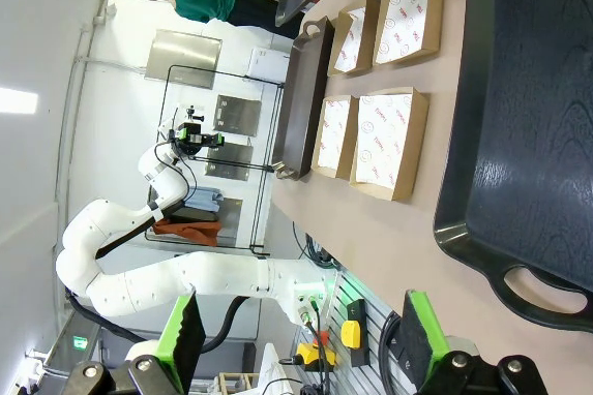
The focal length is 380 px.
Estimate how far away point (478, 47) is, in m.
0.335
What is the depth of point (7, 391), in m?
2.276
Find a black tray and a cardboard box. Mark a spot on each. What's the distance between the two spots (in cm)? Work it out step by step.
Black tray: at (532, 195), depth ~ 27.5 cm
Cardboard box: at (401, 177), depth ~ 45.6 cm
Difference across the image ~ 7.3 cm
Depth difference = 45.6 - 27.5 = 18.1 cm
Total distance = sqrt(difference across the image**2 + depth difference**2) = sqrt(7.3**2 + 18.1**2) = 19.5 cm
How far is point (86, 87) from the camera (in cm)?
384.2
